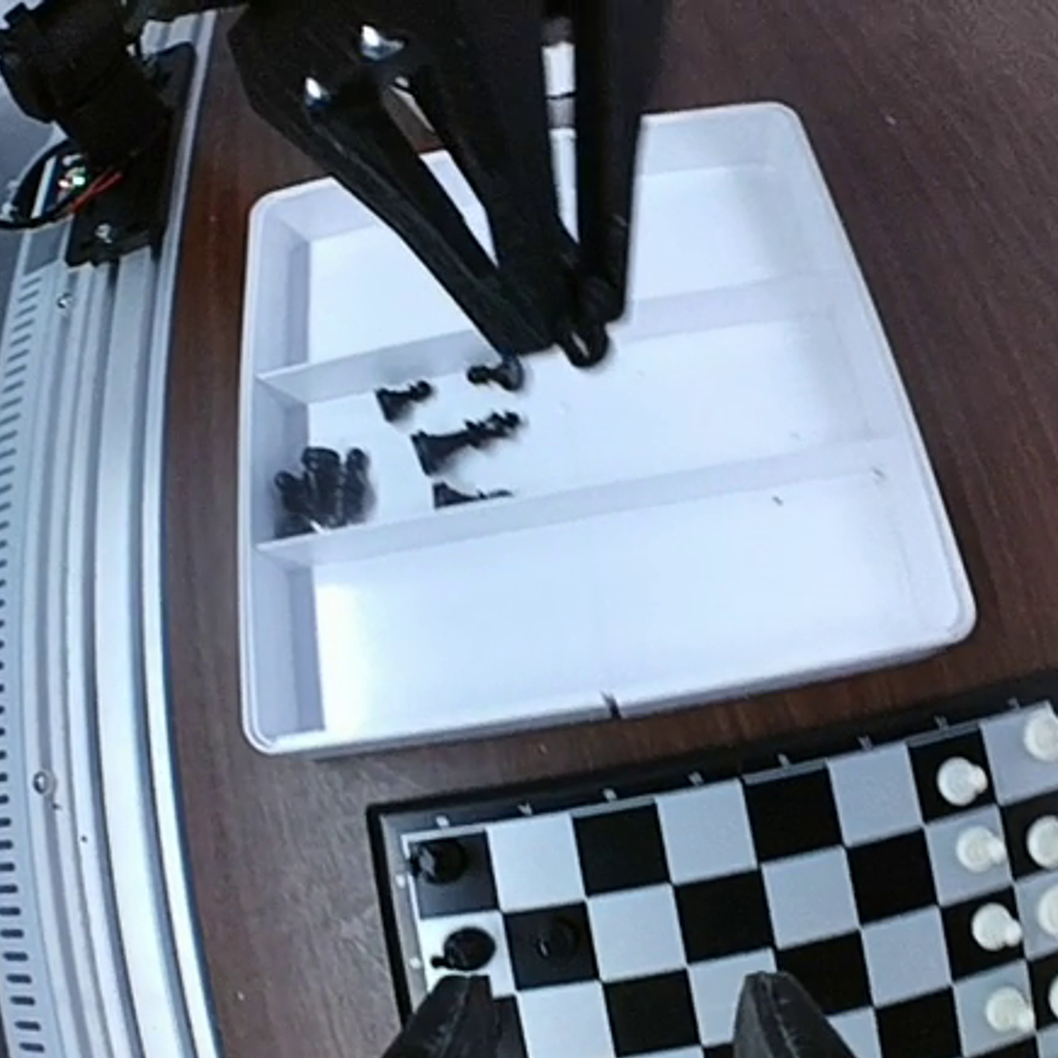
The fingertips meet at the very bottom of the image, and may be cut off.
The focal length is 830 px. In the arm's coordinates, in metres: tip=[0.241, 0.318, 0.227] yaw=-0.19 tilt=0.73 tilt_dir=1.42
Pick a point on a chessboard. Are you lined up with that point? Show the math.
Chessboard: at (906, 862)
Where the gripper would land if it went straight down: (639, 902)
Offset right in the picture ≈ 0.099 m
Offset up in the picture ≈ 0.009 m
Picture right, in the arm's axes = (cos(yaw), sin(yaw)) = (cos(-0.19), sin(-0.19)) = (0.982, -0.189)
Picture up, in the arm's axes = (-sin(yaw), cos(yaw)) = (0.189, 0.982)
Move = offset right × picture right + offset up × picture up = 0.099 × (0.982, -0.189) + 0.009 × (0.189, 0.982) = (0.099, -0.010) m
Target = tip + move = (0.241, 0.318) + (0.099, -0.010) = (0.340, 0.308) m
Distance to move = √(0.099² + (-0.010)²) = 0.100 m
Lined up (within 0.02 m)? 0.100 ≥ 0.02, so no
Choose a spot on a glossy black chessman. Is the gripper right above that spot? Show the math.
Glossy black chessman: at (447, 496)
Where the gripper would land if it went straight down: (639, 902)
Offset right in the picture ≈ -0.075 m
Offset up in the picture ≈ 0.162 m
Picture right, in the arm's axes = (cos(yaw), sin(yaw)) = (cos(-0.19), sin(-0.19)) = (0.982, -0.189)
Picture up, in the arm's axes = (-sin(yaw), cos(yaw)) = (0.189, 0.982)
Move = offset right × picture right + offset up × picture up = -0.075 × (0.982, -0.189) + 0.162 × (0.189, 0.982) = (-0.043, 0.173) m
Target = tip + move = (0.241, 0.318) + (-0.043, 0.173) = (0.198, 0.491) m
Distance to move = √((-0.043)² + 0.173²) = 0.178 m
Lined up (within 0.02 m)? 0.178 ≥ 0.02, so no
